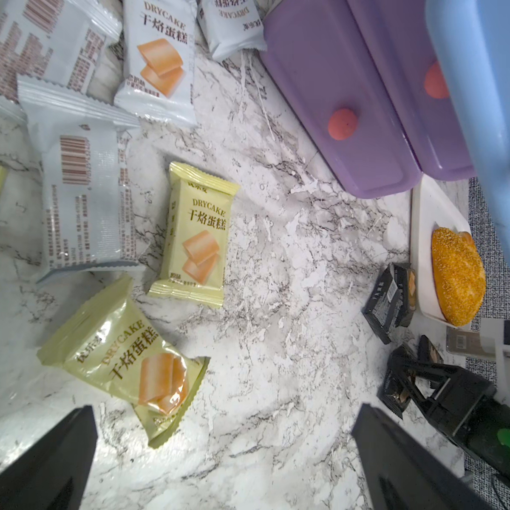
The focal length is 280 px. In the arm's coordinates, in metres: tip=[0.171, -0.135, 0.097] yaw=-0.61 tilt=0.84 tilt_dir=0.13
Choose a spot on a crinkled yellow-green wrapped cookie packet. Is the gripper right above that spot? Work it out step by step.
Crinkled yellow-green wrapped cookie packet: pixel (126, 366)
Where the gripper would land: (139, 370)
Error right in the image ≈ -0.005 m
Error up in the image ≈ 0.002 m
Image right, in the arm's axes = (cos(yaw), sin(yaw)) = (cos(-0.61), sin(-0.61)) = (0.820, -0.573)
Image up, in the arm's axes = (-sin(yaw), cos(yaw)) = (0.573, 0.820)
Move = error right · image right + error up · image up = -0.005 · (0.820, -0.573) + 0.002 · (0.573, 0.820) = (-0.003, 0.005) m
Goal = tip + move = (0.171, -0.135) + (-0.003, 0.005) = (0.168, -0.130) m
Length of the move = √((-0.003)² + 0.005²) = 0.006 m
Lined up (within 0.02 m)? 0.006 < 0.02, so yes
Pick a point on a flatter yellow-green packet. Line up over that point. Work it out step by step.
Flatter yellow-green packet: pixel (196, 234)
Where the gripper would land: (139, 370)
Error right in the image ≈ 0.040 m
Error up in the image ≈ 0.071 m
Image right, in the arm's axes = (cos(yaw), sin(yaw)) = (cos(-0.61), sin(-0.61)) = (0.820, -0.573)
Image up, in the arm's axes = (-sin(yaw), cos(yaw)) = (0.573, 0.820)
Move = error right · image right + error up · image up = 0.040 · (0.820, -0.573) + 0.071 · (0.573, 0.820) = (0.073, 0.035) m
Goal = tip + move = (0.171, -0.135) + (0.073, 0.035) = (0.244, -0.100) m
Length of the move = √(0.073² + 0.035²) = 0.081 m
Lined up to begin with (within 0.02 m)? 0.081 ≥ 0.02, so no
